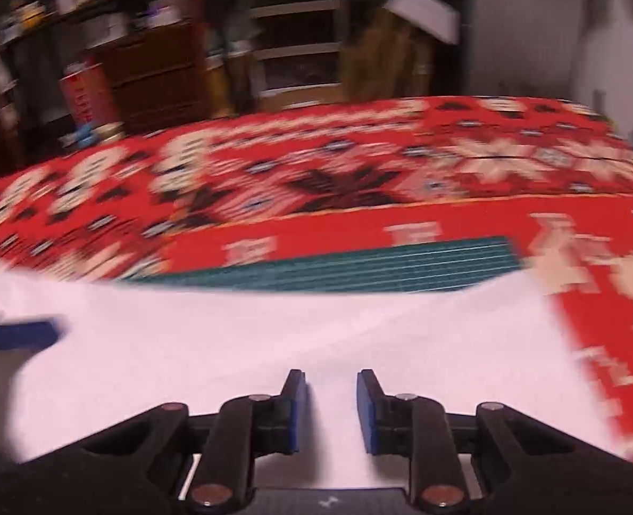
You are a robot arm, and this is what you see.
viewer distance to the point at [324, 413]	155 millimeters
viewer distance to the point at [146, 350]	200 millimeters
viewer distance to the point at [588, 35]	1165 millimeters
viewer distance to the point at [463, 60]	1330 millimeters
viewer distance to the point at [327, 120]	417 millimeters
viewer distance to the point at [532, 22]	1167 millimeters
